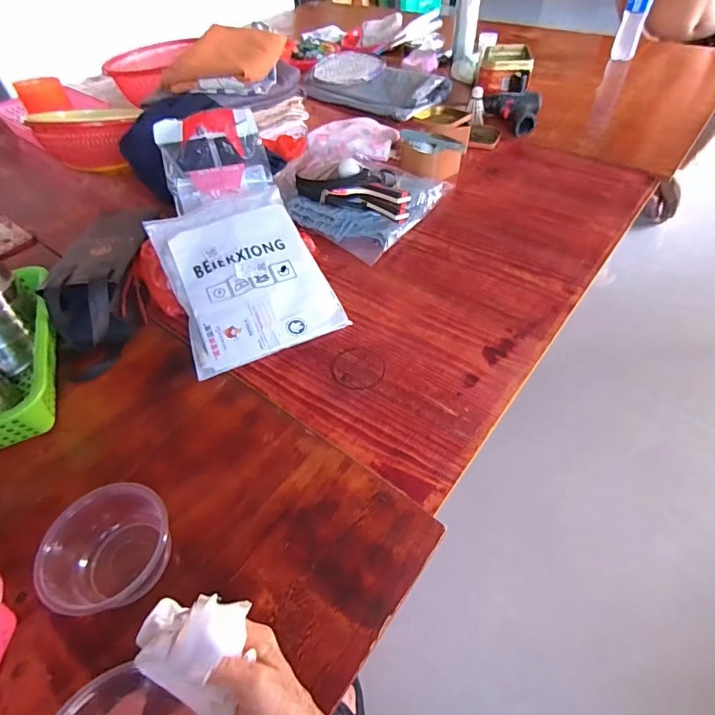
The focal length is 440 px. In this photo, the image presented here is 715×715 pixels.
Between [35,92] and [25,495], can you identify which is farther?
[35,92]

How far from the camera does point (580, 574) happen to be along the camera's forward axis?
34.49 inches

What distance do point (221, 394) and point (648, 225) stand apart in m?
1.675

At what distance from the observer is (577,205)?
0.858 meters

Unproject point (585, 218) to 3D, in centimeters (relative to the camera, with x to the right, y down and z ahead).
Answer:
(43.2, -26.4, 82.4)

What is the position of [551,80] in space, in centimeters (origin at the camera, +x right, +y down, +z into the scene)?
(55.3, -78.9, 124.1)

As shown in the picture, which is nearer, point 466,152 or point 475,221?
point 475,221

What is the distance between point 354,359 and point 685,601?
810 mm

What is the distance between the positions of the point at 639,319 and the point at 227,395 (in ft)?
4.370

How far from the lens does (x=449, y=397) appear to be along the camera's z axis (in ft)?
1.868

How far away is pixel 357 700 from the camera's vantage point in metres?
0.759

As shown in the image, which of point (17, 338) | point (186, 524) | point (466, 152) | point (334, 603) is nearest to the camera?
point (334, 603)

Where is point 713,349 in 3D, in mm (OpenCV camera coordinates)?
(1002, -23, 1227)

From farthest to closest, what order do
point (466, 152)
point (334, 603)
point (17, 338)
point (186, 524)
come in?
point (466, 152)
point (17, 338)
point (186, 524)
point (334, 603)

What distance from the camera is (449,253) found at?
76.8 centimetres

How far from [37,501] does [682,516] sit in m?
1.148

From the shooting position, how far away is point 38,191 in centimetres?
108.4

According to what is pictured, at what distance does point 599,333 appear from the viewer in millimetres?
1332

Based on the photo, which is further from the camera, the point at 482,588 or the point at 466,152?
the point at 466,152

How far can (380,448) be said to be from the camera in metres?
0.522

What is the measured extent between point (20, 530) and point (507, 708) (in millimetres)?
835

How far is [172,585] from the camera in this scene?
1.432 feet

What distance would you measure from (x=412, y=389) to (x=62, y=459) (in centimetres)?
44.4
